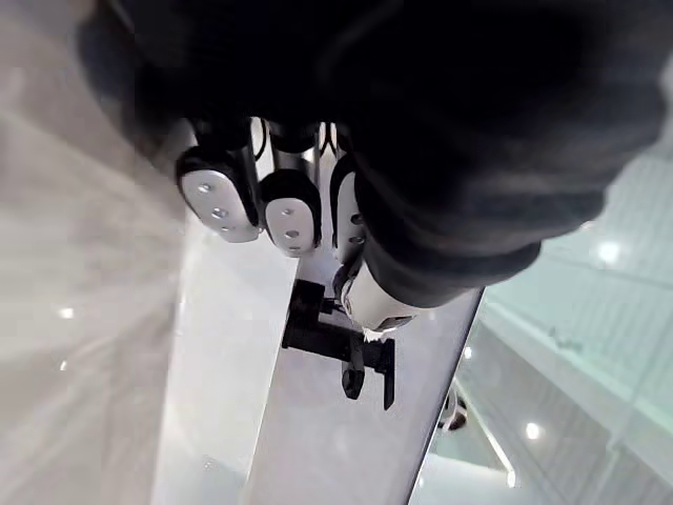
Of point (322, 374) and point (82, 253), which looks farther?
point (322, 374)

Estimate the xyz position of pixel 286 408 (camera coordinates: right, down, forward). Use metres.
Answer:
(-0.096, 0.236, 0.518)

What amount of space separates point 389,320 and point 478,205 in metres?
0.103

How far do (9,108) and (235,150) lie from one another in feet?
0.219

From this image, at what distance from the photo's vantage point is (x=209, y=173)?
81 millimetres

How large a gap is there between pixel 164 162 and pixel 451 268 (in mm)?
167

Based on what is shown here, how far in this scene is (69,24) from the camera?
8.7cm

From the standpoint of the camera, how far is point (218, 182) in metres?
0.085

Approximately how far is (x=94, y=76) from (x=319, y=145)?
0.081m

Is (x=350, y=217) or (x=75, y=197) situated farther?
(x=75, y=197)

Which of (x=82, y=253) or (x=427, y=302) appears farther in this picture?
(x=82, y=253)

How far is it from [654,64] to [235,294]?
1.214 feet

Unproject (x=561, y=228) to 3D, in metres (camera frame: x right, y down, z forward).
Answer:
(0.044, -0.007, 0.065)

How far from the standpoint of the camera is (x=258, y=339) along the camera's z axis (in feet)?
1.254

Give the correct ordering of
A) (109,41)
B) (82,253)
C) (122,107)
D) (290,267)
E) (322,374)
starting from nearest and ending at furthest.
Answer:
(109,41)
(122,107)
(82,253)
(290,267)
(322,374)

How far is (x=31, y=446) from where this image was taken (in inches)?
5.66

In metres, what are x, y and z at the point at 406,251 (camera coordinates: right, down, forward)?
(0.015, -0.003, 0.076)

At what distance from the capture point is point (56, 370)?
0.490ft

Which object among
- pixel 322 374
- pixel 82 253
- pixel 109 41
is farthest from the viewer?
pixel 322 374

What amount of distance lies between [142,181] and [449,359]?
1.563 feet

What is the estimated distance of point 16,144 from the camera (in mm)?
95

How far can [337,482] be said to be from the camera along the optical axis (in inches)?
21.22

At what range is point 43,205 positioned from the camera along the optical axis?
0.115m
